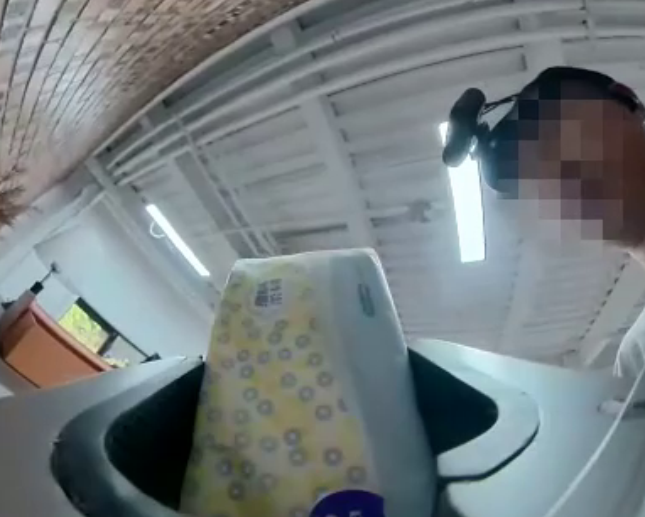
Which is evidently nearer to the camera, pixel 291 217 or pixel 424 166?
pixel 424 166

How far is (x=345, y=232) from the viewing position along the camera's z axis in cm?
240.3

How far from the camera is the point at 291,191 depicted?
7.205ft

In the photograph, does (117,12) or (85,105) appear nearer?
(117,12)

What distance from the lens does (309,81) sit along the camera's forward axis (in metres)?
1.307

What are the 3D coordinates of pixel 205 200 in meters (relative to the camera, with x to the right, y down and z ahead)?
(-1.188, -0.574, 2.357)

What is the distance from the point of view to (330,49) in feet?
3.614

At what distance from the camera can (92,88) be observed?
55.2cm

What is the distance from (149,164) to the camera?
189.8 centimetres

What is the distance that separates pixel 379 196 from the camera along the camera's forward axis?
2.060 m

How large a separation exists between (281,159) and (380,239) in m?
1.164

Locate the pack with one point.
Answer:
(304, 460)

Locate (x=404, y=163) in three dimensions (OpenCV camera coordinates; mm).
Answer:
(625, -696, 1789)

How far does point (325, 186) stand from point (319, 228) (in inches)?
18.87

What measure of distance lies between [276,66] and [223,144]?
1007mm

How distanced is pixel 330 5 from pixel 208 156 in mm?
1612

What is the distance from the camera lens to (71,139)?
926mm

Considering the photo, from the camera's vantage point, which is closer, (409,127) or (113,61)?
(113,61)
